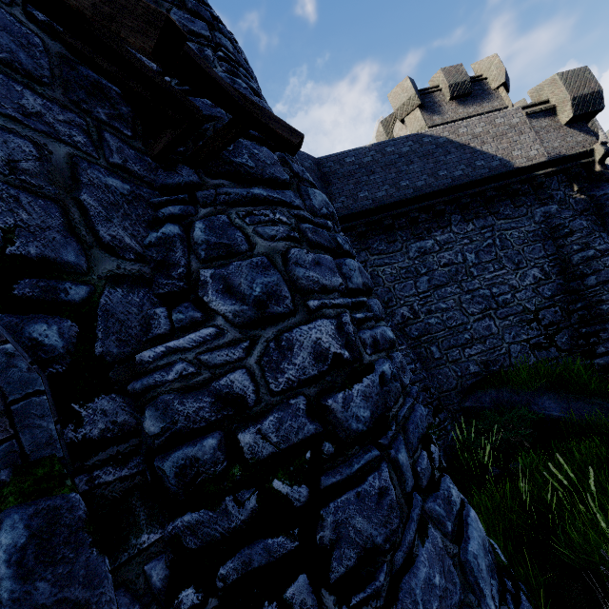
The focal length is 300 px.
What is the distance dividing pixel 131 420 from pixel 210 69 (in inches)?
97.0

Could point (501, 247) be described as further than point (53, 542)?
Yes

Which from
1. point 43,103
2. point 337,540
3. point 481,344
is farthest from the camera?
point 481,344

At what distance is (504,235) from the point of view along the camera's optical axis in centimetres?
1109

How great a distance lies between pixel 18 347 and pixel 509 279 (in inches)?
498

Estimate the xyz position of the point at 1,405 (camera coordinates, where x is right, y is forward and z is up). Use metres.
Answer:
(-1.35, 1.36, -0.45)

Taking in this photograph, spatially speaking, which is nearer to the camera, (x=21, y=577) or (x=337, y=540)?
(x=21, y=577)

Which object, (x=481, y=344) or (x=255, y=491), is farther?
(x=481, y=344)

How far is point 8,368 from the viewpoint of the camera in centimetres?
142

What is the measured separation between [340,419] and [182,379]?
114cm

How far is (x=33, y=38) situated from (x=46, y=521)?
320 centimetres

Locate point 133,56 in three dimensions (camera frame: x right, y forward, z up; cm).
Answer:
(-112, 200, 162)

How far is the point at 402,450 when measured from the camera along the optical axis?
268 centimetres

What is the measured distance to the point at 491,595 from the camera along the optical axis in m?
2.68

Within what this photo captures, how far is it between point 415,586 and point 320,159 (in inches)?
462

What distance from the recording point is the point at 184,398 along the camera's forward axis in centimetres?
191

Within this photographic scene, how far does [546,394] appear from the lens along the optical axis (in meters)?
8.28

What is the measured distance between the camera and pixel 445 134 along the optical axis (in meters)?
11.5

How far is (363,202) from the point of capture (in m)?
10.9

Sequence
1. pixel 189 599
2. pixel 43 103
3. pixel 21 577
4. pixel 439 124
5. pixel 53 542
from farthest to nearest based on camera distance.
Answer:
pixel 439 124, pixel 43 103, pixel 189 599, pixel 53 542, pixel 21 577

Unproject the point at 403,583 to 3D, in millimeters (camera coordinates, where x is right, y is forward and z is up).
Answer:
(673, 2061, -1890)

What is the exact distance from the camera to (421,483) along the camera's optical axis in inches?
116

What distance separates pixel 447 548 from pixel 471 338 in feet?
28.7
